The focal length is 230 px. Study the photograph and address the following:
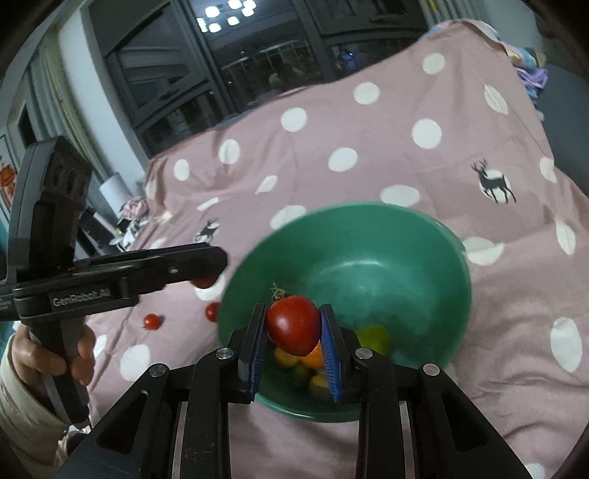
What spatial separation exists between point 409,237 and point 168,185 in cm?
74.1

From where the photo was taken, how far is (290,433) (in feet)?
0.473

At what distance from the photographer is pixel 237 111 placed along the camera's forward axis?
1068mm

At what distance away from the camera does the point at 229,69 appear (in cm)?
91.1

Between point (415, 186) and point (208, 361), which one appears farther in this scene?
point (415, 186)

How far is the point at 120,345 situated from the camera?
28.0cm

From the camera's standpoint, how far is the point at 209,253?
0.137m

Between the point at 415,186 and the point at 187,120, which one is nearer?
the point at 415,186

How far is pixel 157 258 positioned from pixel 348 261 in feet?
0.677

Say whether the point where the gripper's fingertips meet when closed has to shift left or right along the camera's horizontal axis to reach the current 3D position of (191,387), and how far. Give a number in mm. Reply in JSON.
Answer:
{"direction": "left", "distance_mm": 34}

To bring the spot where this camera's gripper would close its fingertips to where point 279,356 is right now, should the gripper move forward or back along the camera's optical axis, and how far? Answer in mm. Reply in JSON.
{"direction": "forward", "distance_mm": 67}

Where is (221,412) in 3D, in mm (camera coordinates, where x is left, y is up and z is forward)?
(21, -47, 53)

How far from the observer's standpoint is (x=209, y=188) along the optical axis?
2.118 feet

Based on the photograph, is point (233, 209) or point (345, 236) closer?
point (345, 236)

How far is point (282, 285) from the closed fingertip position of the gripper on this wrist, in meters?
0.134

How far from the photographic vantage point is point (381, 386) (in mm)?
60

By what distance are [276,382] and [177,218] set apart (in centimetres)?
59.5

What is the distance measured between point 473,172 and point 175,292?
59.1cm

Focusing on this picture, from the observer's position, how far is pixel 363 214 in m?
0.231

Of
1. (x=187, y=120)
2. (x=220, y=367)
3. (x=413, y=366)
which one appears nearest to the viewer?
(x=220, y=367)

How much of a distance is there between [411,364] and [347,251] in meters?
0.145

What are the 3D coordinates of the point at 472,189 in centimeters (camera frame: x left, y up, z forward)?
(-32.0, 11.1, 29.9)

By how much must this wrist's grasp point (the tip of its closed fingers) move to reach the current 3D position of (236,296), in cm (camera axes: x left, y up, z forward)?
(5.5, -0.6, 8.3)

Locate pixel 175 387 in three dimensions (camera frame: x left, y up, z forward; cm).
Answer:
(4.1, -4.7, 6.2)

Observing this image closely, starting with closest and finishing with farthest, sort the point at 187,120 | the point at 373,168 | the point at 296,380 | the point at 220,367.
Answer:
the point at 220,367 → the point at 296,380 → the point at 373,168 → the point at 187,120

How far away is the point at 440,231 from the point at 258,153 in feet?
1.706

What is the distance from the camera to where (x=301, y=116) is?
0.507 m
